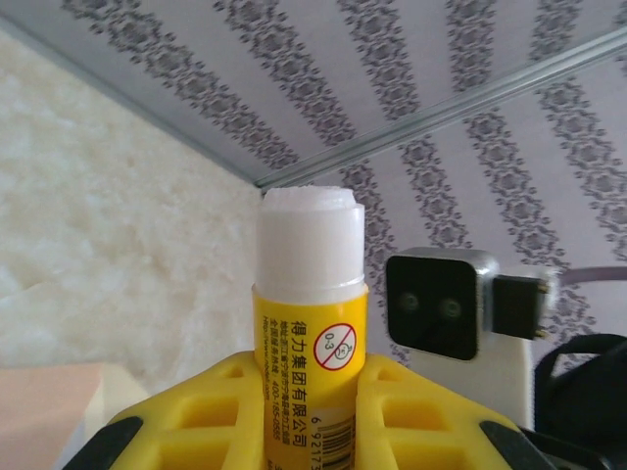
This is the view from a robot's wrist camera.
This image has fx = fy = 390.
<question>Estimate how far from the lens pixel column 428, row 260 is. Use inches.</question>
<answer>Approximately 6 in</answer>
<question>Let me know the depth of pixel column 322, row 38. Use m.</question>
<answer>Approximately 0.55 m</answer>
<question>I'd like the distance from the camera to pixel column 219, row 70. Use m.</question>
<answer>Approximately 0.56 m</answer>
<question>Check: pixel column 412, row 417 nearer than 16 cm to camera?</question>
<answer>Yes</answer>
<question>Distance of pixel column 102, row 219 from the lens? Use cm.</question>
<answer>Approximately 42 cm</answer>
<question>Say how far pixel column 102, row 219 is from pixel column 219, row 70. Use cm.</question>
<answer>Approximately 28 cm</answer>
